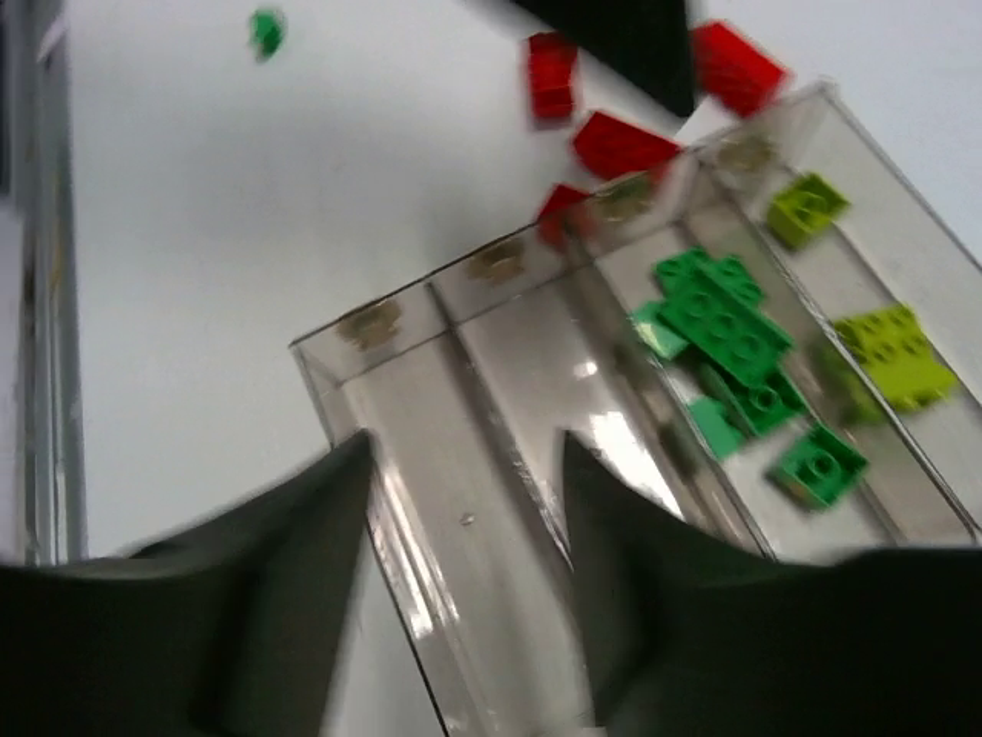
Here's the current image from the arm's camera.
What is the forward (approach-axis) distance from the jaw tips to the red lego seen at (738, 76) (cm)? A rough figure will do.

30 centimeters

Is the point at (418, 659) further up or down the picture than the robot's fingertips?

down

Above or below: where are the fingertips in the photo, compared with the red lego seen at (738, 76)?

below

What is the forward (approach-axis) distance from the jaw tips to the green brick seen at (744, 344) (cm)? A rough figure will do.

12 centimeters

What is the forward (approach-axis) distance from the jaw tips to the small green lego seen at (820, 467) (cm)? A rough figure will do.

8 centimeters

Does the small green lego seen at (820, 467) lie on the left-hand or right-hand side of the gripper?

right

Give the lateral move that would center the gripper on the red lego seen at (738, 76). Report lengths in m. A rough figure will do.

right by 0.16 meters

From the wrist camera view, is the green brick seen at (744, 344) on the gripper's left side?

nope

